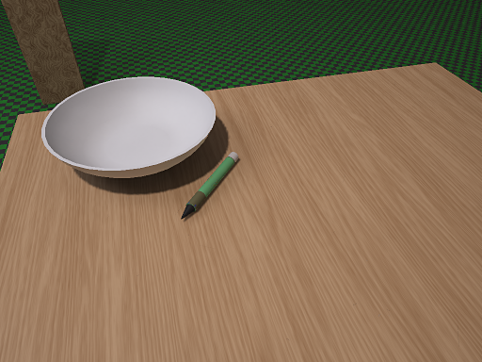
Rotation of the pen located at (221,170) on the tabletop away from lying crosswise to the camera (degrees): 63 degrees
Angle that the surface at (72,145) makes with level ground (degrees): 39 degrees
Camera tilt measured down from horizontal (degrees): 43 degrees
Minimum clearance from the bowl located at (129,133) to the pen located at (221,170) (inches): 1 in
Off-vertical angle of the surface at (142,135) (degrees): 90 degrees
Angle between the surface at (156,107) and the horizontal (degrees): 36 degrees
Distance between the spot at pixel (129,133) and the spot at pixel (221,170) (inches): 5 in
